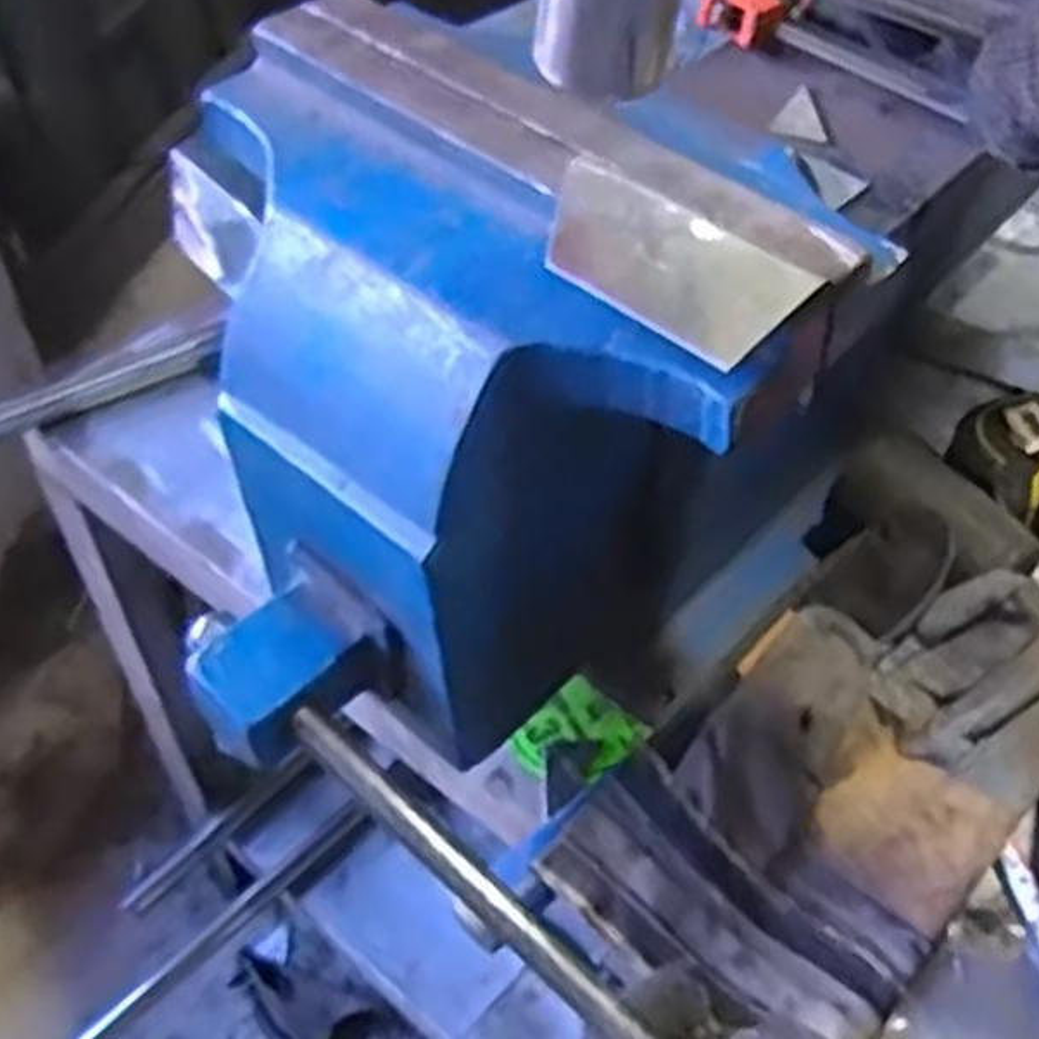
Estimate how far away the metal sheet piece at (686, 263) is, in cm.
41.5
